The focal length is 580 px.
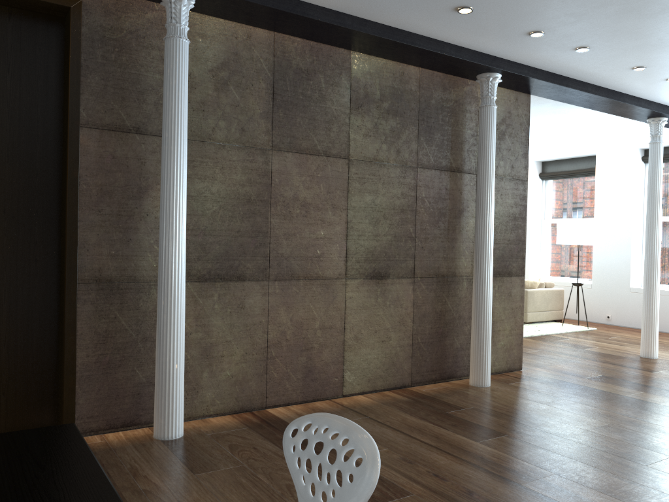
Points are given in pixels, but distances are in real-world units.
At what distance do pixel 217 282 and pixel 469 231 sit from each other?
2614mm

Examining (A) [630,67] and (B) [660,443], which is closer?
(B) [660,443]

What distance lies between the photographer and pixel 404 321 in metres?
5.23

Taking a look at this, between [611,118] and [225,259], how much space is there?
5.74m

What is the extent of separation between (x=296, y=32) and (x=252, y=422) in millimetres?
2918

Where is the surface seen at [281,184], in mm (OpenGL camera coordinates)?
(-409, 516, -4511)

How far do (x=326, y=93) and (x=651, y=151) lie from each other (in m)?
4.52

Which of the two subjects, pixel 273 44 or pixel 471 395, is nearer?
pixel 273 44

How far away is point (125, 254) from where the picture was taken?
12.7ft

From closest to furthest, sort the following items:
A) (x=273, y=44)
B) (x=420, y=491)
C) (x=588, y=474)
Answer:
(x=420, y=491) < (x=588, y=474) < (x=273, y=44)

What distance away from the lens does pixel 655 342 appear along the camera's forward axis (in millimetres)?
6985

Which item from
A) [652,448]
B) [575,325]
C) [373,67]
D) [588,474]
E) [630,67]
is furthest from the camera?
[575,325]

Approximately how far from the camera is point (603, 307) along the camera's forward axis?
1005cm

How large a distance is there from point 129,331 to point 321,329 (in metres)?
1.52

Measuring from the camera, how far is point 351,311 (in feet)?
16.1

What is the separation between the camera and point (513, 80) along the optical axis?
5.54m

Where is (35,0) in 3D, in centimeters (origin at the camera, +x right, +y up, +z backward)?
(-184, 154, -356)

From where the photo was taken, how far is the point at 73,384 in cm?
372

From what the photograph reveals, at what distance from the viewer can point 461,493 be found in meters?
3.06

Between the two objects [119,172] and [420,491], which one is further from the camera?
[119,172]

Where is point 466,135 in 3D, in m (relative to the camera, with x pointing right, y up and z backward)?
(1.28, 1.11, -5.59)

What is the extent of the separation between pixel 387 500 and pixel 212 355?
1.80 m

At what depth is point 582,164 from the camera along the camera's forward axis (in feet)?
35.3
